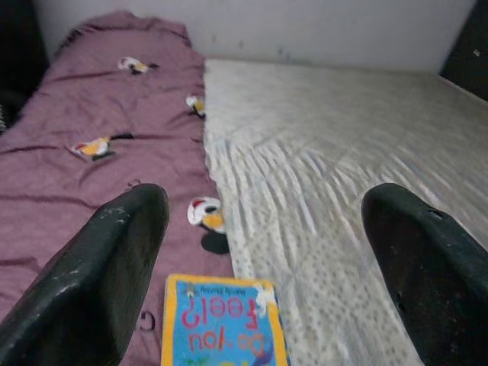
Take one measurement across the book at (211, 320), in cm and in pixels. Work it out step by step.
Physical span ≈ 15.8 cm
Opposite edges: (163, 320), (279, 320)
Span in pixels = 279 - 163 = 116 px
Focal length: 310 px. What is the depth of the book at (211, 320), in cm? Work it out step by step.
Distance from the camera = focal length × physical span / span in pixels = 310 × 15.8 / 116 = 42.2 cm
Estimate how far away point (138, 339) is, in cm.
35.5
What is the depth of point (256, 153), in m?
0.780
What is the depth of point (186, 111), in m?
0.853
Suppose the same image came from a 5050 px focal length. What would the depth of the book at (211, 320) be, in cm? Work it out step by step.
Distance from the camera = focal length × physical span / span in pixels = 5050 × 15.8 / 116 = 687.8 cm
